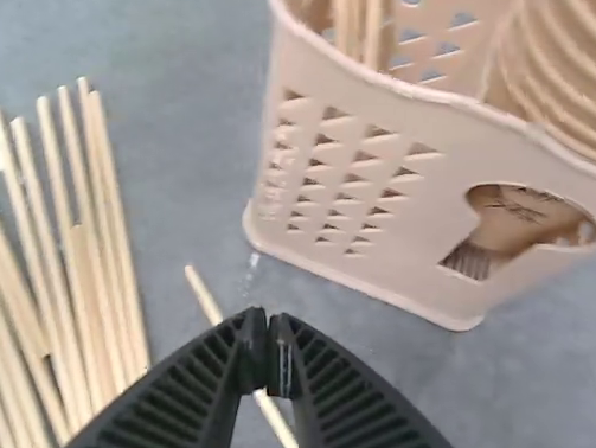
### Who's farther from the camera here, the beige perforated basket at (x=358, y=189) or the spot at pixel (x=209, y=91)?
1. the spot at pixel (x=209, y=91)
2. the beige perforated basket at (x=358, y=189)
1

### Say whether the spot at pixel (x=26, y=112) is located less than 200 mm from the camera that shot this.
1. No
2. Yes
1

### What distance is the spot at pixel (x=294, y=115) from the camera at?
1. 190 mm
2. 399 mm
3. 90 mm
1

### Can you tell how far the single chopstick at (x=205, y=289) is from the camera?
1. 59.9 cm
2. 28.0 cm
2

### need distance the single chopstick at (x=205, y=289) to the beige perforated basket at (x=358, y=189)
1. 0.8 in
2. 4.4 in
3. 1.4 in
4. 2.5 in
2

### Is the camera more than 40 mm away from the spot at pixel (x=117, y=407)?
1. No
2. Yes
2

